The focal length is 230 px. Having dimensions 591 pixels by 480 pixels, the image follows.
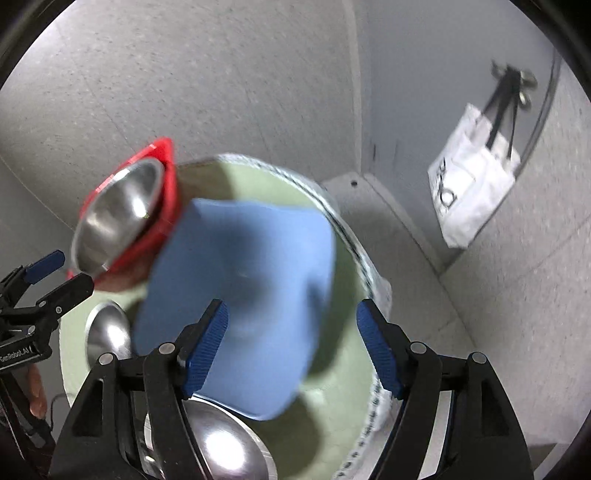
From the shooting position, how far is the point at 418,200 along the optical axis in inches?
40.82

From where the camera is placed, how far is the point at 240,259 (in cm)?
22.6

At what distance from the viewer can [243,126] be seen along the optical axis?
92.7 centimetres

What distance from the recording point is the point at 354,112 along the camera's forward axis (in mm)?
1038

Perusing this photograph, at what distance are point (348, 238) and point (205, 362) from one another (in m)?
0.180

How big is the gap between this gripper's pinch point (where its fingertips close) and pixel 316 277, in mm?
69

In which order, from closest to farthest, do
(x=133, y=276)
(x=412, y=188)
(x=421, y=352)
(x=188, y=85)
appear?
(x=421, y=352) < (x=133, y=276) < (x=188, y=85) < (x=412, y=188)

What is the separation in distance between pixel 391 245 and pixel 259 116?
0.950m

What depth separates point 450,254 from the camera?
0.922 metres

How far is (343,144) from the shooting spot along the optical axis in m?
1.193

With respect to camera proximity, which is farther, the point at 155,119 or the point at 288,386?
the point at 155,119

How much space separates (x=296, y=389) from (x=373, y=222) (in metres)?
1.232

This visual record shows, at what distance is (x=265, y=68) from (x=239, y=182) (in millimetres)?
805

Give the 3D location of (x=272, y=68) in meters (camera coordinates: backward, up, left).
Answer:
(-0.736, 0.750, 0.090)

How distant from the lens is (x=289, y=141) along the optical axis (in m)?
1.080

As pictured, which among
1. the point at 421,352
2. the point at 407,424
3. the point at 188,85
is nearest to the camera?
the point at 407,424

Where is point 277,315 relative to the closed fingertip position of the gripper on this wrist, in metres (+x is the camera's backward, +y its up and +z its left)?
(-0.066, -0.025, 0.015)

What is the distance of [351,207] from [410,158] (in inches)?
19.74

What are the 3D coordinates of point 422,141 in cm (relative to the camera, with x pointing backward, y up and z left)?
(-79.0, 45.0, -55.6)

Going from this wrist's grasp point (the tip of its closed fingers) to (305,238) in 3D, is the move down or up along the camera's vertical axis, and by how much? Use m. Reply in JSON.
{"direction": "up", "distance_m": 0.043}

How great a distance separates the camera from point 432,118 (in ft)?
2.140

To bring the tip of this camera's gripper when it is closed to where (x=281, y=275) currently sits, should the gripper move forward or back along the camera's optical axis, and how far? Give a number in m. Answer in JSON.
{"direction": "forward", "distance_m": 0.081}

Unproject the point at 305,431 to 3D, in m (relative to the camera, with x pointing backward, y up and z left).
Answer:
(-0.140, -0.153, -0.010)

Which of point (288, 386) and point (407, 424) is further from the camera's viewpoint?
point (288, 386)

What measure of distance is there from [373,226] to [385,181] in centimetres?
30.7

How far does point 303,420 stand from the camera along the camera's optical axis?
14.6cm

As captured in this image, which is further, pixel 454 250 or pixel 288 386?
pixel 454 250
